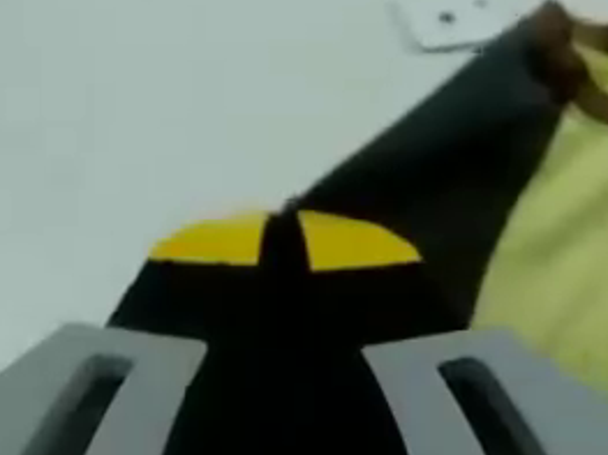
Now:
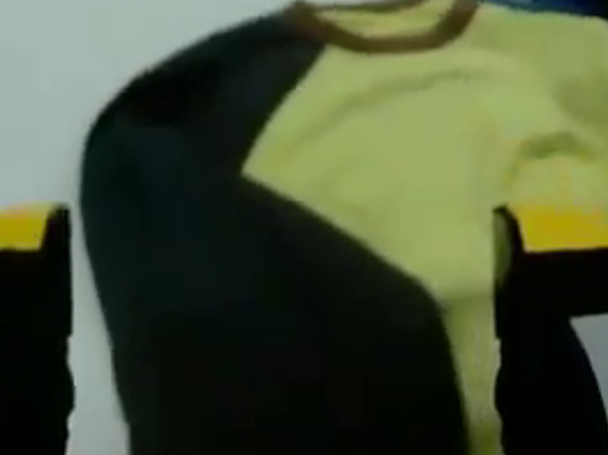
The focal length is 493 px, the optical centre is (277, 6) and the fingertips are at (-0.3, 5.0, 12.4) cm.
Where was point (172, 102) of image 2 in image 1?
[377, 202]
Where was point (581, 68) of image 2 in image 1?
out of view
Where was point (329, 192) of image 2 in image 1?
[567, 336]
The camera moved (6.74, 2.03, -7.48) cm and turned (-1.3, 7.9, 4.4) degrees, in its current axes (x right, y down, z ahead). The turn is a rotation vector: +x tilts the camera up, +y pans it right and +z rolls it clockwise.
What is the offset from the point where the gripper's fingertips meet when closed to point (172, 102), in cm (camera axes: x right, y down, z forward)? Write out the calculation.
Same point in image 1: (377, 202)
Lens distortion: significant, but it mostly cancels in the depth
Corrected for the turn = (377, 202) rotated by (1.3, -7.9, -4.4) degrees = (321, 180)
Disparity in x = 321 − 172 = 149 px
Pixels from centre = 321 − 277 = 44 px
Depth = (focal length × move right − pixels from centre × move ahead) ÷ disparity = (493 × 6.74 − 44 × (-7.48)) ÷ 149 = (3322.82 − (-329.12)) ÷ 149 = 3651.94 ÷ 149 = 24.5 cm
Right of the camera ≈ -5.4 cm
Down from the camera ≈ 4.9 cm
Offset = (right, down, depth) − fingertips = (-5.4, 4.9, 24.5) − (-0.3, 5.0, 12.4) = (-5.1, -0.1, 12.1) cm
Between the fingers? no
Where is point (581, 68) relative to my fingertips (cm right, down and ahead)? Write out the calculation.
Same point in image 1: out of view, so can't triangulate
Estimated depth ≈ 26.1 cm
Right of the camera ≈ 18.8 cm
Down from the camera ≈ 3.8 cm
Offset = (right, down, depth) − fingertips = (18.8, 3.8, 26.1) − (-0.3, 5.0, 12.4) = (19.1, -1.2, 13.7) cm
Between the fingers? no
